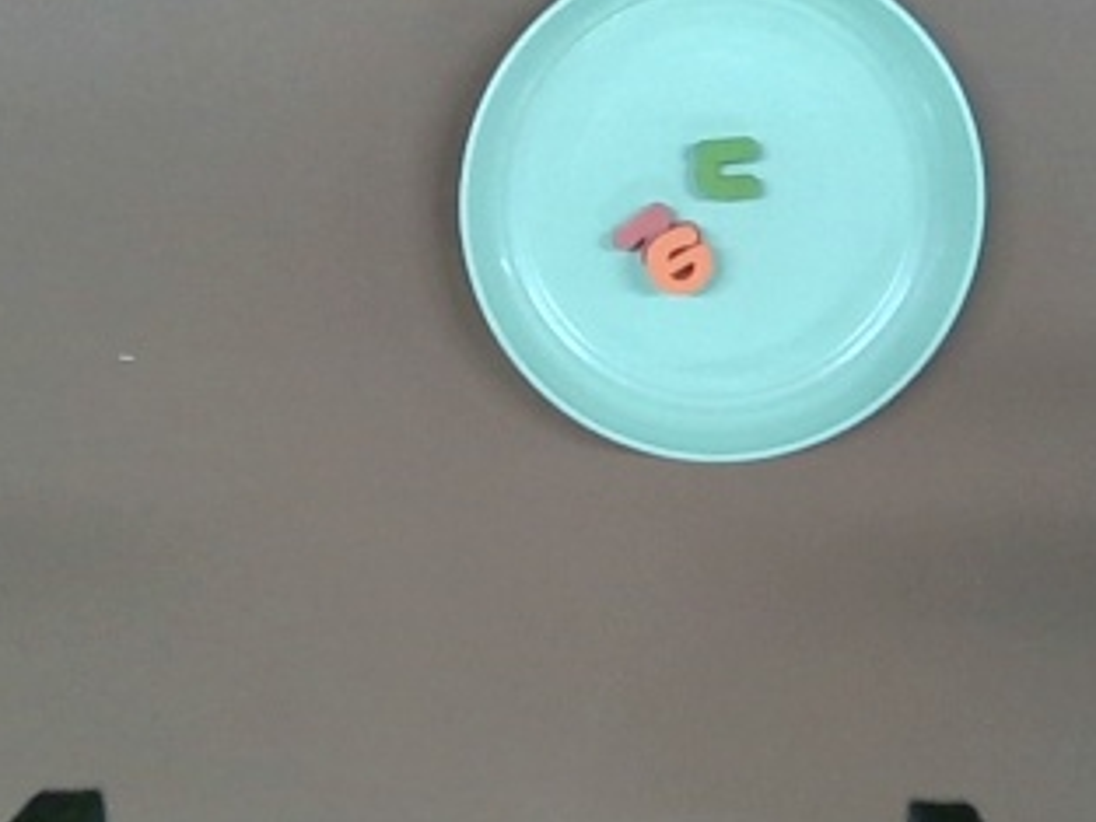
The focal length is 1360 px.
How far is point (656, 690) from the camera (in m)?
0.583
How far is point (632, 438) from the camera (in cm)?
53.8
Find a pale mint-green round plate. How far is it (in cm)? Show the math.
Position in the image: (695, 43)
Endpoints: (460, 201), (982, 201)
Size in pixels = 982 - 460 = 522 px
True size ≈ 19.7 cm
Depth = focal length * true size / size in pixels = 1360 * 19.7 / 522 = 51.3 cm
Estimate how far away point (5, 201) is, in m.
0.543
